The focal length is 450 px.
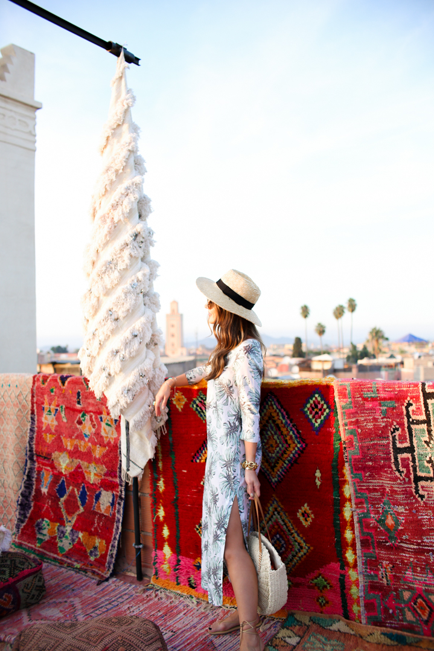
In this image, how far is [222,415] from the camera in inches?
79.9

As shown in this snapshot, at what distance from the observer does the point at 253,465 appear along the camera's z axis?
191 centimetres

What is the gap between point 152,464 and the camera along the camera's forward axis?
2659 mm

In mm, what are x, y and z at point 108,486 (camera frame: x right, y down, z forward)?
(-672, 996, 2776)

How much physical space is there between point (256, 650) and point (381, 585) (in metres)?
0.60

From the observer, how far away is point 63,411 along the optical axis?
3.05 metres

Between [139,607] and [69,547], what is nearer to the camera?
[139,607]

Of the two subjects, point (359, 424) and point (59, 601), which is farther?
point (59, 601)

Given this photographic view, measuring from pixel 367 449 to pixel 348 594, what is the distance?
26.9 inches

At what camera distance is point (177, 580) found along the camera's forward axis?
2511 mm

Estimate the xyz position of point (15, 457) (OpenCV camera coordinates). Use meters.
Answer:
(-1.48, 0.97, 3.29)

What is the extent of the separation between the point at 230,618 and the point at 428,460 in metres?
1.19

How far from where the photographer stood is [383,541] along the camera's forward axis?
195 cm

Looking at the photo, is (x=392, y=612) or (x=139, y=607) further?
(x=139, y=607)

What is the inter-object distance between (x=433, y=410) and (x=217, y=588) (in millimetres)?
1212

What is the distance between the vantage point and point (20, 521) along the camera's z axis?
3198 millimetres

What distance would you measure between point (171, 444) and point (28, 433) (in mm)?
1312

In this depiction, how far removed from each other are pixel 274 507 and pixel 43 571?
1.65 meters

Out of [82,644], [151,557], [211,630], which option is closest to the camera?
[82,644]

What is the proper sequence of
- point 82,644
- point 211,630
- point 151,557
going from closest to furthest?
point 82,644 < point 211,630 < point 151,557

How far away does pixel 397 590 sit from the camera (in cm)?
191

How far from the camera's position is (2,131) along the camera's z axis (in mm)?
5937

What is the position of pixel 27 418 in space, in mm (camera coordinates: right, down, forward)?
(-1383, 678, 3286)
